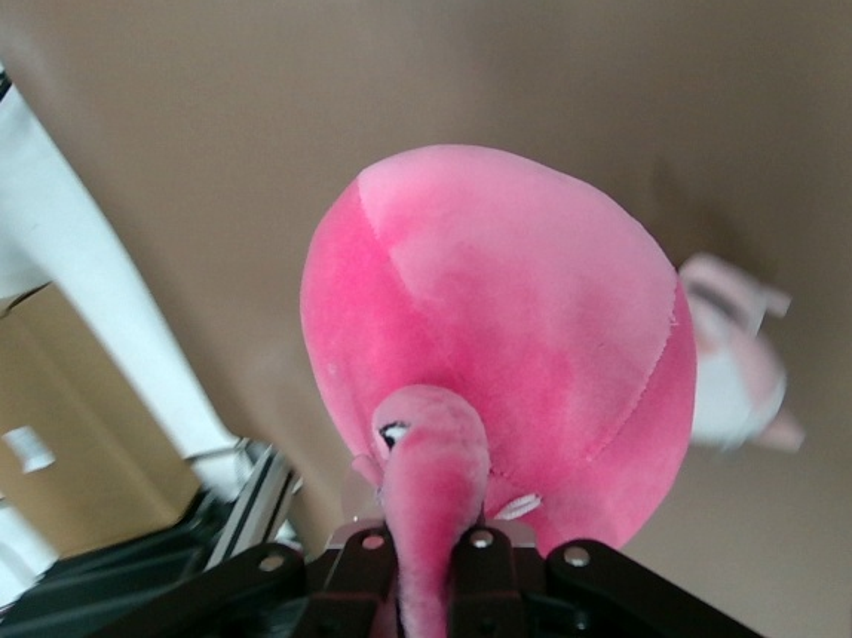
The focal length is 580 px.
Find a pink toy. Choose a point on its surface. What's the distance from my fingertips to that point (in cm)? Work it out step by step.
Where the fingertips would meet: at (440, 493), depth: about 16.4 cm
Pink toy: at (472, 275), depth: about 17.0 cm
Ahead = object depth - fingertip depth = 17.0 - 16.4 = 0.6 cm
Right of the fingertips: about 0.9 cm
Down from the fingertips: about -6.2 cm
Distance = sqrt(ahead^2 + right^2 + down^2) = sqrt(0.6^2 + 0.9^2 + (-6.2)^2) = 6.3 cm
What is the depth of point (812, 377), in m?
0.633
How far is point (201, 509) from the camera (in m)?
0.673
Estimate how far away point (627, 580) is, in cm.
10.1
